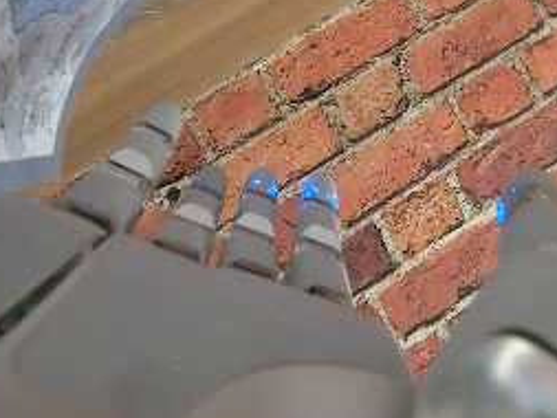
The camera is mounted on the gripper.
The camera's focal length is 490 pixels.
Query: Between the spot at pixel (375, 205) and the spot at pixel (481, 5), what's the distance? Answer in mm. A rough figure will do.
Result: About 262 millimetres.
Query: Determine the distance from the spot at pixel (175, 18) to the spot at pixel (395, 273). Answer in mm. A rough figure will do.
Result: About 374 millimetres.
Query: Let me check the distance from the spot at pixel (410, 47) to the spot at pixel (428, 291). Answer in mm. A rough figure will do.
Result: About 267 millimetres.
